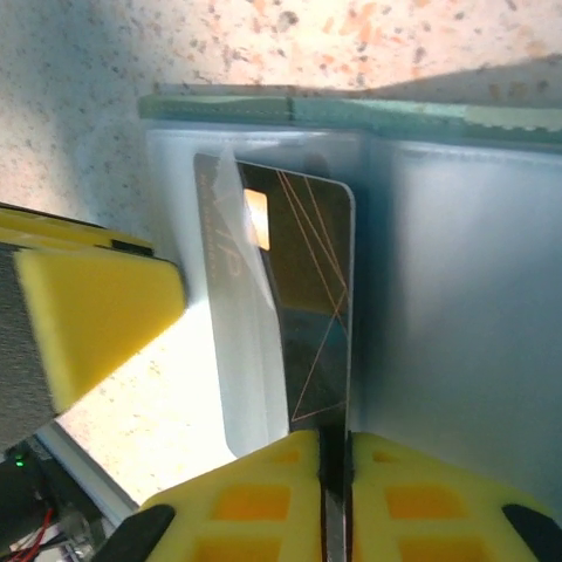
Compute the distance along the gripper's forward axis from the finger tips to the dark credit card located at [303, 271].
1.6 centimeters

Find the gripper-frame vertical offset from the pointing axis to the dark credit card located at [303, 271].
3.4 centimeters up

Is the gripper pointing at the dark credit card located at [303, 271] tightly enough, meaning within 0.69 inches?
no

